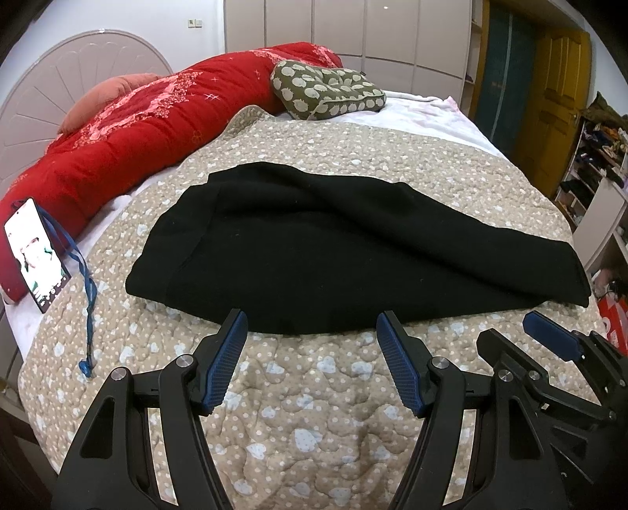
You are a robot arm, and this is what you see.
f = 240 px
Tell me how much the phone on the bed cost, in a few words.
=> Can't tell from the photo.
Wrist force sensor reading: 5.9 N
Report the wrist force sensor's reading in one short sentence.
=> The wrist force sensor reads 5.9 N.
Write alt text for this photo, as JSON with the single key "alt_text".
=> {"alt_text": "A dark folded garment lies on a patterned quilt on a bed, with black and blue gripper fingers in the foreground."}
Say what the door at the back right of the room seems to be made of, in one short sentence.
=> The door seems to be made of wood.
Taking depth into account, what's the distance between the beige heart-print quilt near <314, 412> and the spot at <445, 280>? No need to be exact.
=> 16 cm.
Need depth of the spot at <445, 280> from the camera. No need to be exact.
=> 20 cm.
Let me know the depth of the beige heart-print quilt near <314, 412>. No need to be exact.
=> 14 cm.
